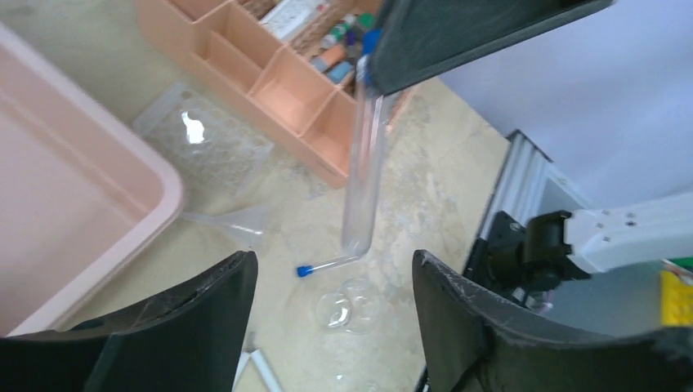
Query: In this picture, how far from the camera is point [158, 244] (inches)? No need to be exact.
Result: 15in.
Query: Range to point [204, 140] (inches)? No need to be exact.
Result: 17in.
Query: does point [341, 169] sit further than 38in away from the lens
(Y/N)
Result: N.
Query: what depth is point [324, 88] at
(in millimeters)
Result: 437mm.
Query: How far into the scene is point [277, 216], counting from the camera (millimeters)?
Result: 436mm.
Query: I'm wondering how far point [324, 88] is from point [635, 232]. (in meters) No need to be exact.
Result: 0.38m.
